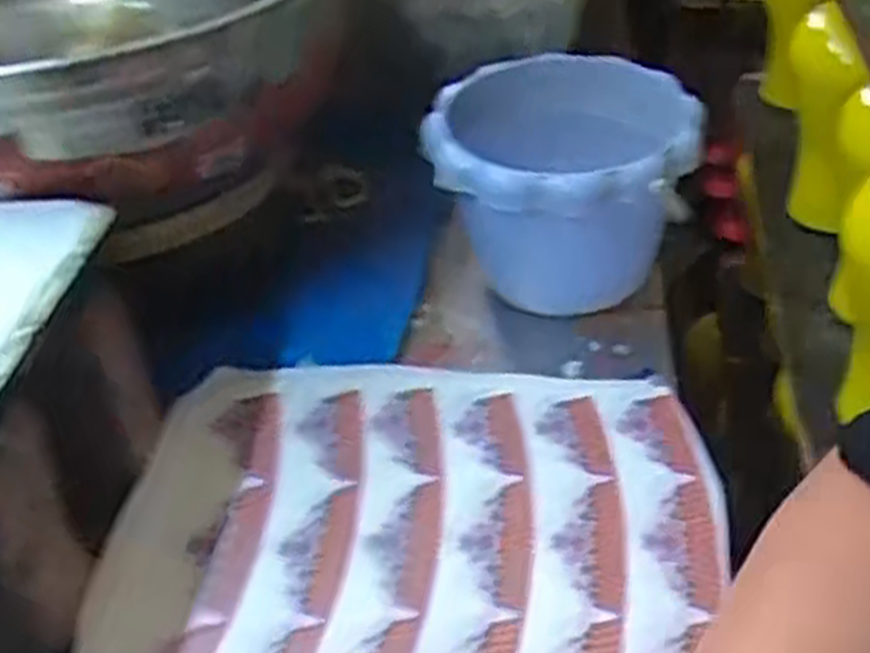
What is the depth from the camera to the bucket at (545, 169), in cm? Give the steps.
Edges: (420, 147), (703, 147)
Physical span parallel to the image plane ≈ 17.6 cm
Apparent span = 703 - 420 = 283 px
Focal length ≈ 1040 px
Distance from the camera = focal length × physical span / apparent span = 1040 × 17.6 / 283 = 64.7 cm
